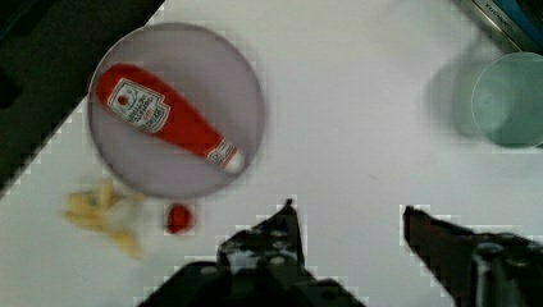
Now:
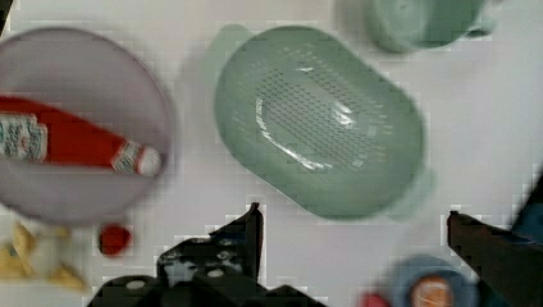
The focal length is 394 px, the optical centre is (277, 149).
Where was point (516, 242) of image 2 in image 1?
on the gripper
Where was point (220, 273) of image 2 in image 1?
on the gripper
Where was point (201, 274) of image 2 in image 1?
on the gripper
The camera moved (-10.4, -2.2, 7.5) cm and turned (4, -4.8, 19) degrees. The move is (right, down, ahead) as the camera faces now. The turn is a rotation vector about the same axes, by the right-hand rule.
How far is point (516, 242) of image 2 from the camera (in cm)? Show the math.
In image 1: it moves with the camera, so can't triangulate
Depth by eye ≈ 12.8 cm
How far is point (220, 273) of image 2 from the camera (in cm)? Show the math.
In image 1: it moves with the camera, so can't triangulate
Depth by eye ≈ 10.2 cm
